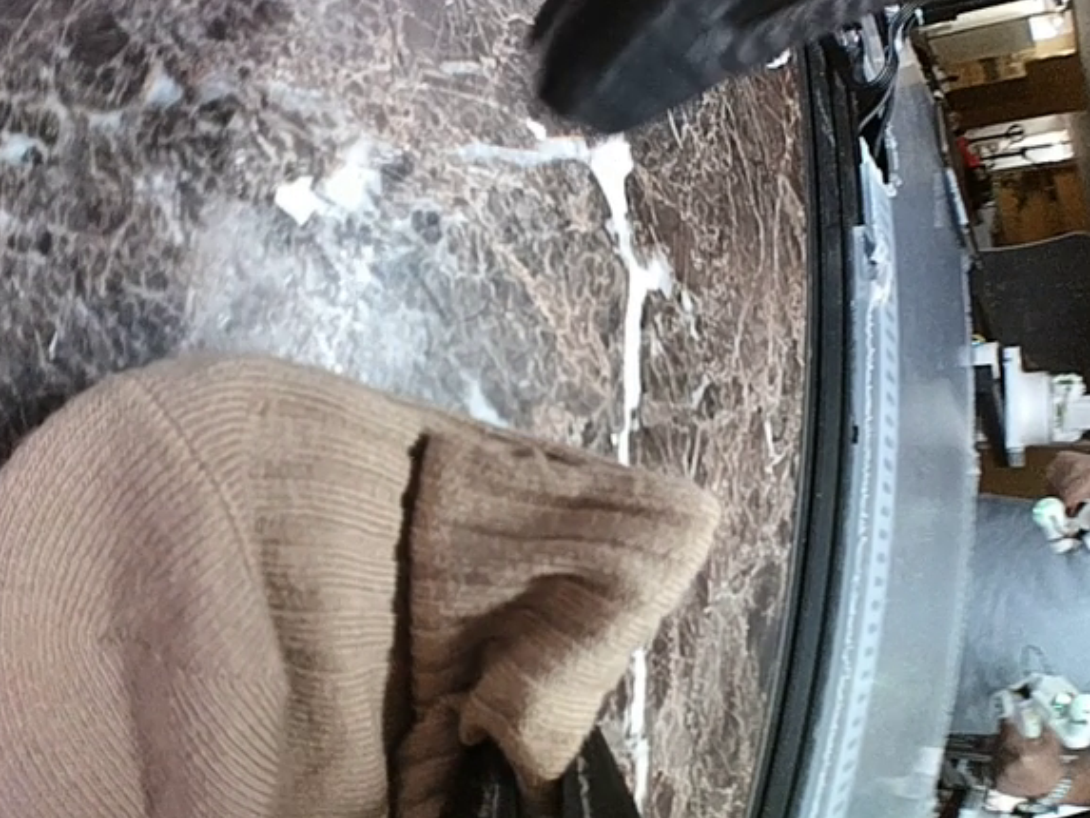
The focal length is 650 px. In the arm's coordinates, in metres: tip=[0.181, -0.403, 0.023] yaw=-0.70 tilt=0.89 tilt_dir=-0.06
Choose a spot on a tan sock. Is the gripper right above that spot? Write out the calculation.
Tan sock: pixel (253, 594)
Spot straight below the gripper: (481, 728)
Gap right in the picture ≈ -0.043 m
Gap up in the picture ≈ 0.033 m
Picture right, in the arm's axes = (cos(yaw), sin(yaw)) = (cos(-0.70), sin(-0.70)) = (0.765, -0.644)
Picture up, in the arm's axes = (-sin(yaw), cos(yaw)) = (0.644, 0.765)
Move = gap right × picture right + gap up × picture up = -0.043 × (0.765, -0.644) + 0.033 × (0.644, 0.765) = (-0.012, 0.053) m
Goal = tip + move = (0.181, -0.403) + (-0.012, 0.053) = (0.169, -0.350) m
Length of the move = √((-0.012)² + 0.053²) = 0.054 m
Lined up (within 0.02 m)? 0.054 ≥ 0.02, so no
